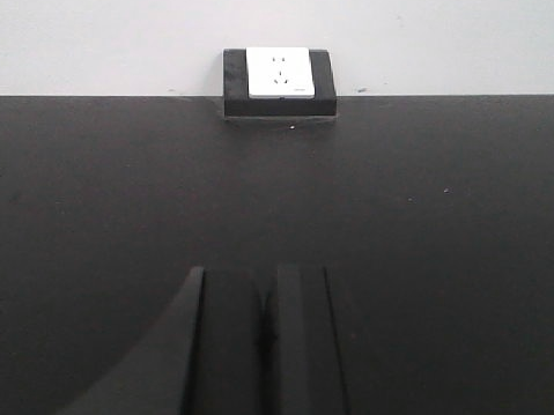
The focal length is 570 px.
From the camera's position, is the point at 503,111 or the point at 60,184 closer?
the point at 60,184

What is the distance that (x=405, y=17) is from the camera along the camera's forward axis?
0.789 metres

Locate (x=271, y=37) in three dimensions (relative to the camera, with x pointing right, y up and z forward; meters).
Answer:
(-0.008, 0.237, 0.781)

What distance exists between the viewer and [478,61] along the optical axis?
2.738ft

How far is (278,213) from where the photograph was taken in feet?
1.688

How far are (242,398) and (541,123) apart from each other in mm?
766

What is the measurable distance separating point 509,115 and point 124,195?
1.746 ft

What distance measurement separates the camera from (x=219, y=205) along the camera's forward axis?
0.524 metres

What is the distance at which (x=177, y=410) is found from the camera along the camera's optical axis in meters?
0.077

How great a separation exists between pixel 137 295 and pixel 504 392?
23.8cm

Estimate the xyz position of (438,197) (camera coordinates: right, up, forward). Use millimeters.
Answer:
(155, 10, 555)

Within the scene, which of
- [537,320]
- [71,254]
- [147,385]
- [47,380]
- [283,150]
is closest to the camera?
[147,385]

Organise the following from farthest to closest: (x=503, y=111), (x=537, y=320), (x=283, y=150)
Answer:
(x=503, y=111), (x=283, y=150), (x=537, y=320)

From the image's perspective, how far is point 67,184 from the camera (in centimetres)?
54.7

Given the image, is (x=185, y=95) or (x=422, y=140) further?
(x=185, y=95)

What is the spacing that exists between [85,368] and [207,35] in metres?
0.540

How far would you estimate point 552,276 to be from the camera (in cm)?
44.3

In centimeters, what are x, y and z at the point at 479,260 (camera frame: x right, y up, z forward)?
(15.8, -4.1, 45.9)

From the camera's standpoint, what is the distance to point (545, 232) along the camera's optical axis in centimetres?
50.2

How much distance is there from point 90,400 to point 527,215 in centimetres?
51.4

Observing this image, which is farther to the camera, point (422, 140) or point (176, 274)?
point (422, 140)

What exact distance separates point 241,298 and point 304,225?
1.274 ft

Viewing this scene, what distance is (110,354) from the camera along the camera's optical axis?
351 millimetres
